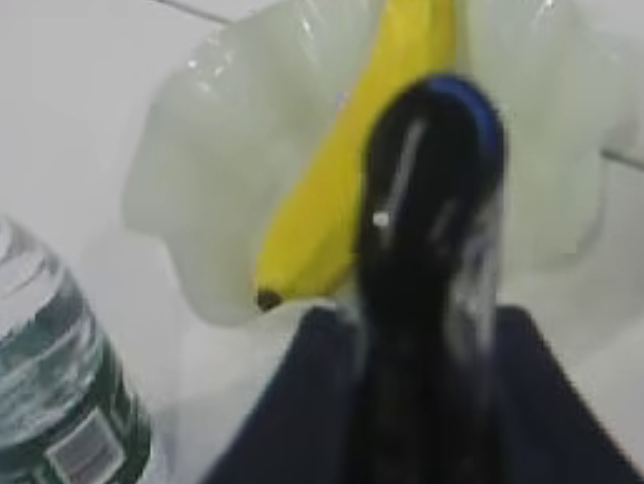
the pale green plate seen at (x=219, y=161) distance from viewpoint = 0.572 m.
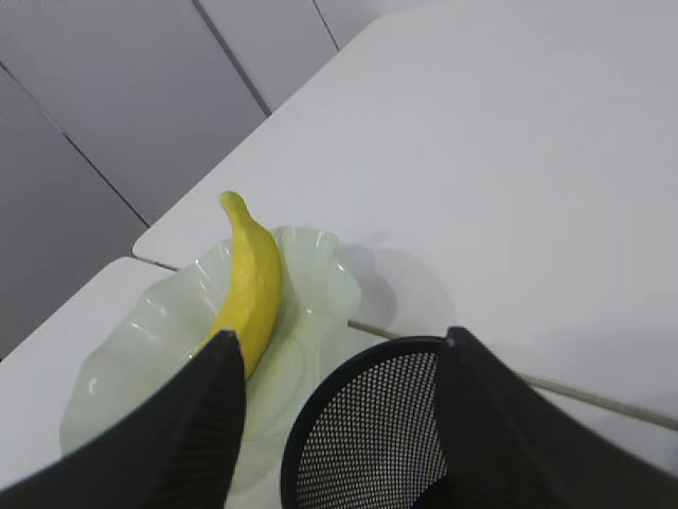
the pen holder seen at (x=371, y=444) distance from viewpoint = 0.210 m.
